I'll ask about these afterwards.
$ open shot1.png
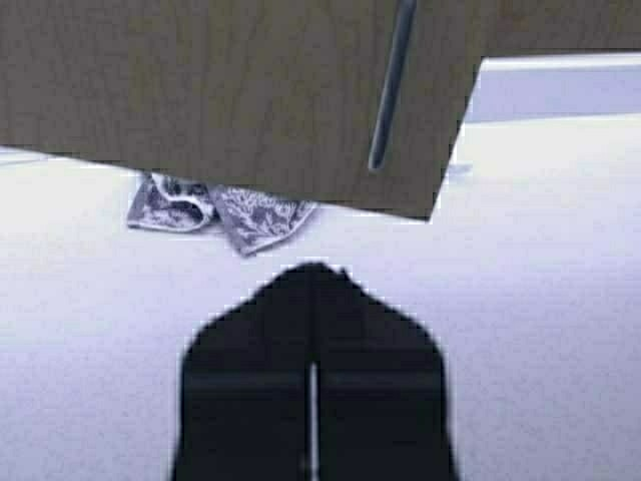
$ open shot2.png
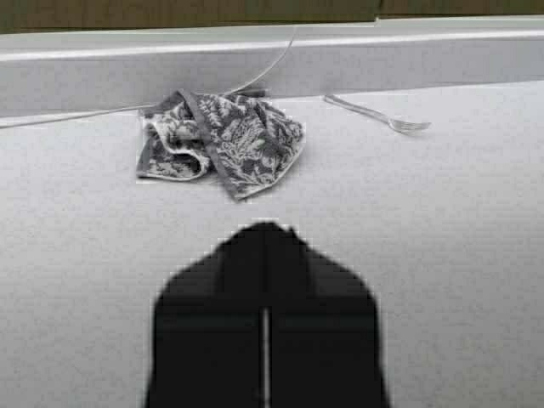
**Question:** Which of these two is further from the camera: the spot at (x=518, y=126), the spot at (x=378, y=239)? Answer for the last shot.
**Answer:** the spot at (x=518, y=126)

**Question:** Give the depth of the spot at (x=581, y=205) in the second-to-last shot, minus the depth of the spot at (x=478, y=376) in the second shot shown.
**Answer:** 26.2 centimetres

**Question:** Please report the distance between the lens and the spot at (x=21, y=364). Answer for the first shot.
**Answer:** around 60.0 centimetres

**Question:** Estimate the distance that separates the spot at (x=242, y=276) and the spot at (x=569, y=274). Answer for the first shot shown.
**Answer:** around 36.7 centimetres

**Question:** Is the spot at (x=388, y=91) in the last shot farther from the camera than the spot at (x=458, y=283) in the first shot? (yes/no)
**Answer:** yes

